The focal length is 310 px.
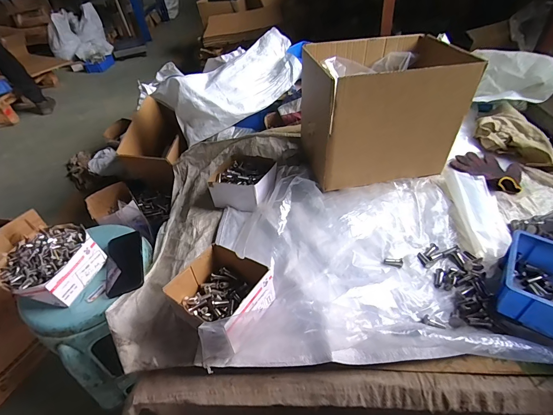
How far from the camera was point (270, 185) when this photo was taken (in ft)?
2.58

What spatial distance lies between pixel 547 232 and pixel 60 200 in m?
1.74

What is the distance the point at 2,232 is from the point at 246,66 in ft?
3.07

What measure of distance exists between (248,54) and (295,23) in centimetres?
130.2

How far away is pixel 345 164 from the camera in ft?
2.43

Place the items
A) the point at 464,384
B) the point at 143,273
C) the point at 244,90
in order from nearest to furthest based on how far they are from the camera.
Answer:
1. the point at 464,384
2. the point at 143,273
3. the point at 244,90

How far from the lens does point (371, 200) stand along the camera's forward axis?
27.94 inches

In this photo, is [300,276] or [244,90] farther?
[244,90]

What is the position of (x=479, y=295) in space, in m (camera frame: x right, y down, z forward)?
(0.371, 0.162, 0.567)

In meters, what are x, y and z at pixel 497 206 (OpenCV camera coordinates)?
(0.512, -0.002, 0.719)

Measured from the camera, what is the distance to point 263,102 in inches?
40.87

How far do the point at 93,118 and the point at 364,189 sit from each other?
7.053 feet

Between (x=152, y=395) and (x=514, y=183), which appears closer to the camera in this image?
(x=152, y=395)

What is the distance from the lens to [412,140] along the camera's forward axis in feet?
2.40

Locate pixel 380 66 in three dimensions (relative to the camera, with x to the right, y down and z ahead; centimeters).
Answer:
(26.6, -36.2, 79.7)

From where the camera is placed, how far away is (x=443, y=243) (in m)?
0.68

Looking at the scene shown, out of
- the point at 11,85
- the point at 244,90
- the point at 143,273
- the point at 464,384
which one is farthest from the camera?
the point at 11,85

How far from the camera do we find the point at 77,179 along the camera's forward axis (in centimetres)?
158.0

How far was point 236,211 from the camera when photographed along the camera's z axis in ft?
2.54

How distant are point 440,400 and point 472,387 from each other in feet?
0.17

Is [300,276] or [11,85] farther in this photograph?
[11,85]

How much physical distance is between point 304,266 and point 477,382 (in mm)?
328

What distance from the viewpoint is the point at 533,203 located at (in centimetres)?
72.3
